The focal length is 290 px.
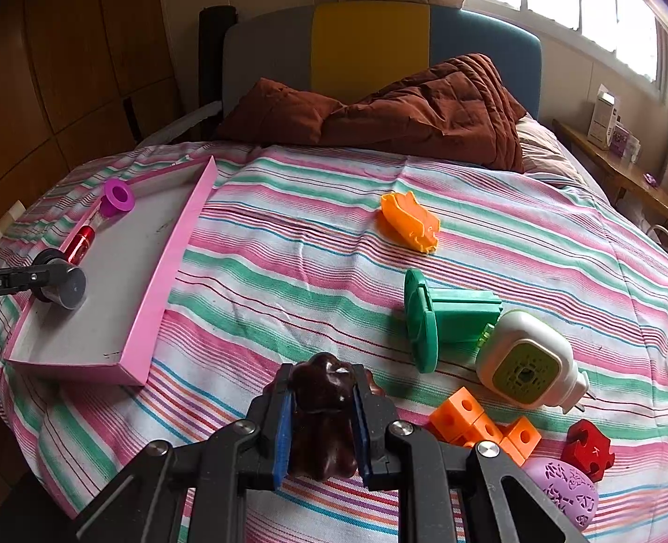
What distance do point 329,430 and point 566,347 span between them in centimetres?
13.3

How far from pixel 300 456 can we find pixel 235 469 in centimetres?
5.6

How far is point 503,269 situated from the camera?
0.23 meters

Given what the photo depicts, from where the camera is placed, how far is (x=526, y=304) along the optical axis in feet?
0.66

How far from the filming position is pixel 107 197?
10.80 inches

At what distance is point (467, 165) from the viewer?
36.7 cm

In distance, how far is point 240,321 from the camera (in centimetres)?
18.9

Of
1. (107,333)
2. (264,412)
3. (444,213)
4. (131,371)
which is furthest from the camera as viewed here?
(444,213)

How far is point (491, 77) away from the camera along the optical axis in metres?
0.40

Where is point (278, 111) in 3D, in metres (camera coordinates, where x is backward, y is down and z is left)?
(-0.371, -0.236, 0.077)

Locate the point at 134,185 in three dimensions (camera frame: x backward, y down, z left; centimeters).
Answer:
(-33.0, -13.1, 28.4)

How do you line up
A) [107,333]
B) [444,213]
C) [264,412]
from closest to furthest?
1. [264,412]
2. [107,333]
3. [444,213]

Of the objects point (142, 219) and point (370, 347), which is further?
point (142, 219)

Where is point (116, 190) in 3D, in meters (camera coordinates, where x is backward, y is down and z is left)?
(-0.300, -0.119, 0.294)

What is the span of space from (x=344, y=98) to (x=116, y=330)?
2.983 feet

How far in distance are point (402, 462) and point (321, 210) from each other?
0.25 meters

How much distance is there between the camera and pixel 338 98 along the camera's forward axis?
82.2cm

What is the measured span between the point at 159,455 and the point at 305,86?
1027 millimetres

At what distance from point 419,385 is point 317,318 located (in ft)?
0.27

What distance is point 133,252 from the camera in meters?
0.25

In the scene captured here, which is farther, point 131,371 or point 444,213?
point 444,213

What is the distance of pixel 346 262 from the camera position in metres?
0.23

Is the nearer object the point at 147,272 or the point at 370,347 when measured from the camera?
the point at 370,347
